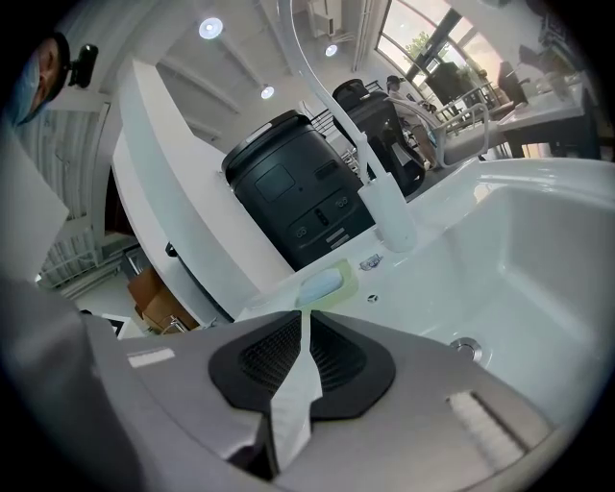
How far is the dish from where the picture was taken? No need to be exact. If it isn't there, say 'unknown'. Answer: 22 cm
